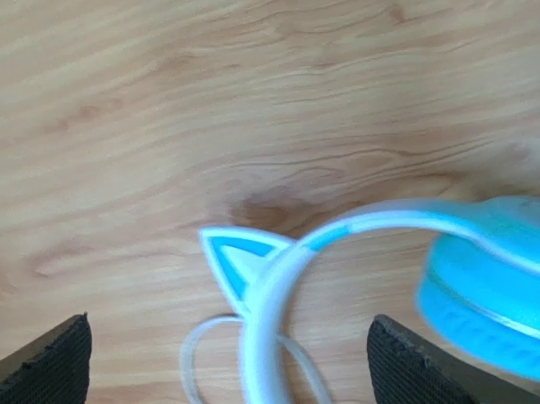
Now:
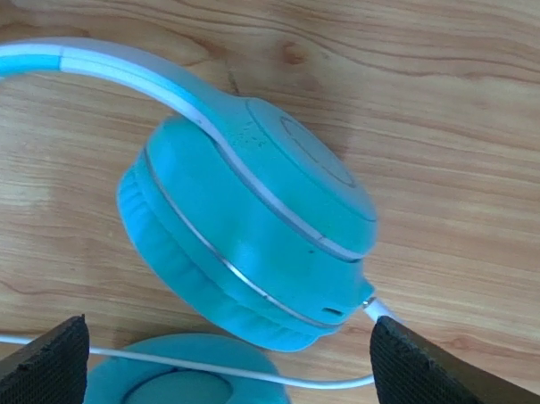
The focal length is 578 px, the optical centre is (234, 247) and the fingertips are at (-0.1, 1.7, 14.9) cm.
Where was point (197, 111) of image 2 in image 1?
[452, 224]
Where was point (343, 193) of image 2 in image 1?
out of view
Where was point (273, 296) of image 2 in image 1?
out of view
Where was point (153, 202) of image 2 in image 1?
[446, 299]
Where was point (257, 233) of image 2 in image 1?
[529, 294]
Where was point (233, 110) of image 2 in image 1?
[480, 212]
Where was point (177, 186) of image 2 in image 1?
[458, 282]
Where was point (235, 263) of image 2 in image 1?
[521, 322]
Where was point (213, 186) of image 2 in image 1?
[476, 272]
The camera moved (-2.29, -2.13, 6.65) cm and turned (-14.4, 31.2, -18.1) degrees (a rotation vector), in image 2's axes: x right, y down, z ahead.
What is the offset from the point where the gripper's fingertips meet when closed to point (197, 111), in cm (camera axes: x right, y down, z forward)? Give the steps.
Same point in image 1: (452, 224)
Lens distortion: small
With the camera's turn undone = (452, 224) rotated by (14.4, -31.2, 18.1) degrees = (152, 97)
Shift in x = 152 - 197 = -45 px
Pixels from centre = 152 - 234 = -82 px
Depth = (focal length · move right - pixels from centre · move ahead) / shift = (578 · (-2.29) - (-82) · 6.65) / (-45) = (-1323.62 - (-545.3)) / (-45) = -778.32 / (-45) = 17.3 cm
Right of the camera = (x - centre x) · depth / focal length = (197 - 234) · 17.3 / 578 = -1.1 cm
Down from the camera = (y - centre y) · depth / focal length = (111 - 247) · 17.3 / 578 = -4.1 cm
Offset = (right, down, depth) - fingertips = (-1.1, -4.1, 17.3) - (-0.1, 1.7, 14.9) = (-1.0, -5.8, 2.4) cm
Between the fingers? no
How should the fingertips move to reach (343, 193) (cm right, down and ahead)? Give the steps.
Same point in image 1: out of view, so can't triangulate
Depth ≈ 17.6 cm
Right of the camera = (x - centre x) · depth / focal length = (343 - 234) · 17.6 / 578 = 3.3 cm
Down from the camera = (y - centre y) · depth / focal length = (193 - 247) · 17.6 / 578 = -1.6 cm
Offset = (right, down, depth) - fingertips = (3.3, -1.6, 17.6) - (-0.1, 1.7, 14.9) = (3.4, -3.3, 2.7) cm
Between the fingers? no
